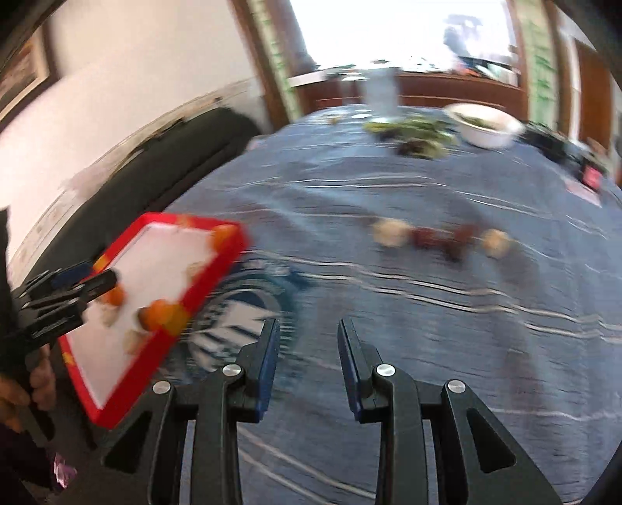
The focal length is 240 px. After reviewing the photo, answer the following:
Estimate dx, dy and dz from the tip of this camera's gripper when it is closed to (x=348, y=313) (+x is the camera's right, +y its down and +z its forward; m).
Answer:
(0.028, 0.001, 0.042)

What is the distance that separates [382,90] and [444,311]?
17.57 inches

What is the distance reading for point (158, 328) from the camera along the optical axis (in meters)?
0.165

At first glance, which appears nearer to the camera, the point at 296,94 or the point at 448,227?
the point at 448,227

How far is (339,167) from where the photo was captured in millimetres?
335

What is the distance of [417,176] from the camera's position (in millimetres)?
270

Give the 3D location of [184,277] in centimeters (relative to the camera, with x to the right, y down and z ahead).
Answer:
(-13.8, 1.7, 24.3)

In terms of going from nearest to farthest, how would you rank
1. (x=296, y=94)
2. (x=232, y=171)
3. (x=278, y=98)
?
1. (x=232, y=171)
2. (x=296, y=94)
3. (x=278, y=98)

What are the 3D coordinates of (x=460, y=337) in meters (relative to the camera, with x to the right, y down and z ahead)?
(0.103, 0.050, 0.132)

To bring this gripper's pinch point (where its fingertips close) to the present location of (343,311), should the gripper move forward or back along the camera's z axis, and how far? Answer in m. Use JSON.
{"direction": "forward", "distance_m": 0.044}

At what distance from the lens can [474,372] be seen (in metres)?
0.112

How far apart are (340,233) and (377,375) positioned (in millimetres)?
174

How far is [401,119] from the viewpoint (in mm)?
407

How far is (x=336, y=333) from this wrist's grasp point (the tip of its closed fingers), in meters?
0.041

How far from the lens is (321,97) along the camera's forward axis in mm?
1060

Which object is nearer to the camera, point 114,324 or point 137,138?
point 114,324

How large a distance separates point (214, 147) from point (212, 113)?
23.6 centimetres

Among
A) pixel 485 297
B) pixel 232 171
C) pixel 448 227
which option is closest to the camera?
pixel 485 297

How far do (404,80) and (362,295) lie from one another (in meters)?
1.081

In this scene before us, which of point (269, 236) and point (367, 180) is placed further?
point (367, 180)

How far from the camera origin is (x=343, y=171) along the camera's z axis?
1.053ft

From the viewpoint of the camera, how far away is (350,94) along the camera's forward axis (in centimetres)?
95.6

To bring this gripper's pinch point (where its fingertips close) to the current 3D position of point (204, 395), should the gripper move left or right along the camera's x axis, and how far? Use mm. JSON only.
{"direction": "left", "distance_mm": 34}

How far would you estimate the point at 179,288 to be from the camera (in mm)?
232

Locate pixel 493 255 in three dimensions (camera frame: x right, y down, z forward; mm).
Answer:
(162, -6, 164)

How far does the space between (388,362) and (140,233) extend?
0.424 m

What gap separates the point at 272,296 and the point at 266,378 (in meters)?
0.126
